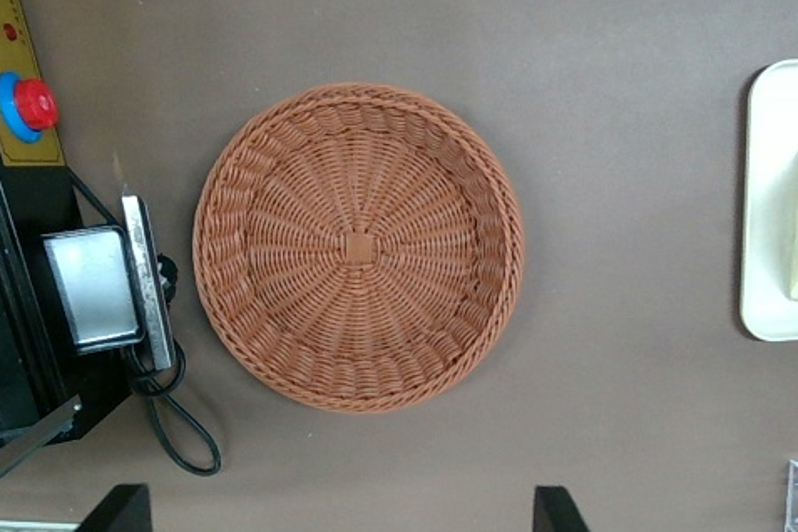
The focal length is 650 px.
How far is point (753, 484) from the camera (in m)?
0.673
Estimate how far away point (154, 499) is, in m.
0.682
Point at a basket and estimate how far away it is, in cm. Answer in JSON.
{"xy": [360, 248], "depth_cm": 61.1}
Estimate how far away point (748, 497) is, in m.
0.676
